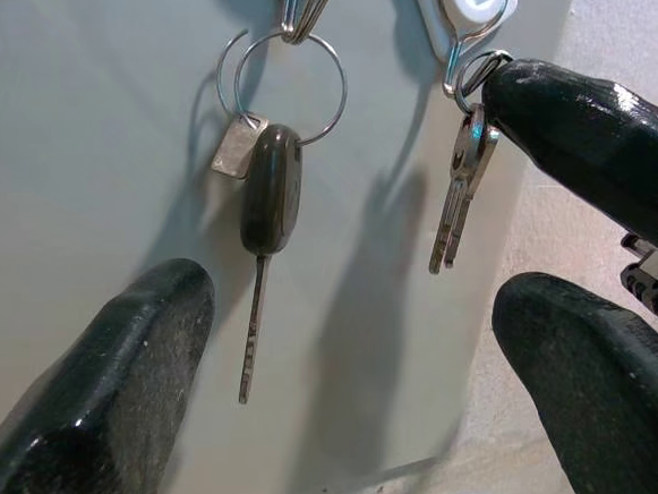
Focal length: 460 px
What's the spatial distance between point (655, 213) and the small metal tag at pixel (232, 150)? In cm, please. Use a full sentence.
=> From point (655, 213) to the small metal tag at pixel (232, 150) it is 11.4 cm.
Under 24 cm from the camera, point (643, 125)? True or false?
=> True.
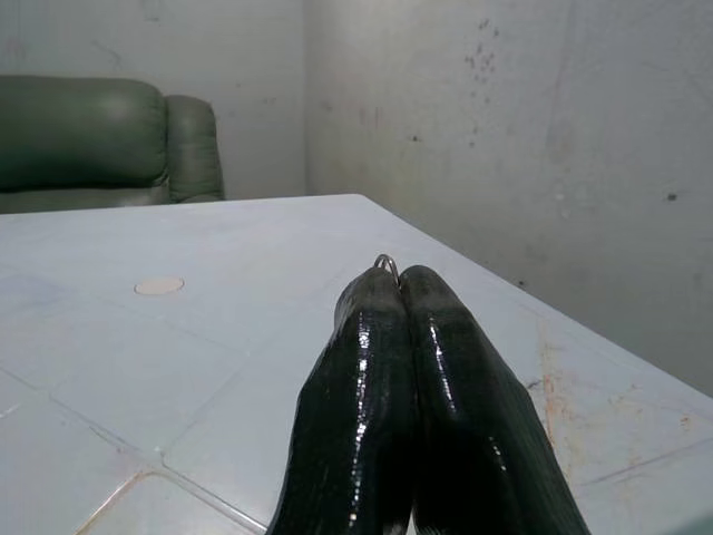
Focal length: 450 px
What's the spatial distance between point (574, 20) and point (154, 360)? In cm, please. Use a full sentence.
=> From point (574, 20) to point (154, 360) it is 62.3 cm.
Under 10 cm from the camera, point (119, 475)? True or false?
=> False.
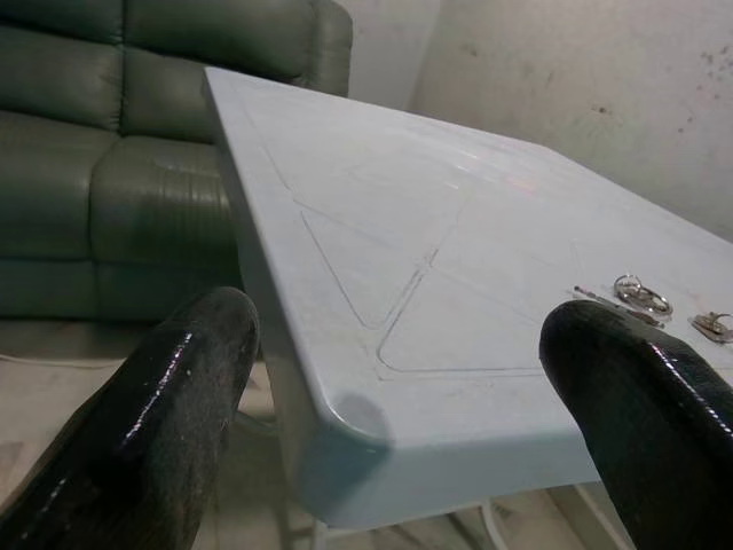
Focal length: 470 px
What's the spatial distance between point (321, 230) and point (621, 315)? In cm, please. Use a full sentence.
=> From point (321, 230) to point (621, 315) it is 24.3 cm.
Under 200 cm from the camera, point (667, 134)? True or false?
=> True.
